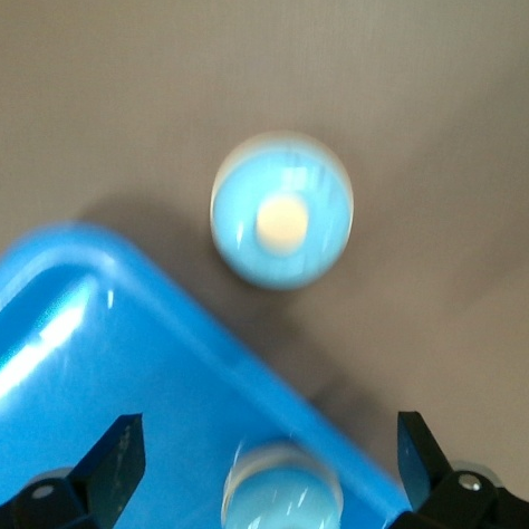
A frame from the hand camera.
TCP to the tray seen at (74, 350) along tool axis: 4.8 cm
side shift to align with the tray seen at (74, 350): 9.8 cm to the left
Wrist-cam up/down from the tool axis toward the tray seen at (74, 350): up
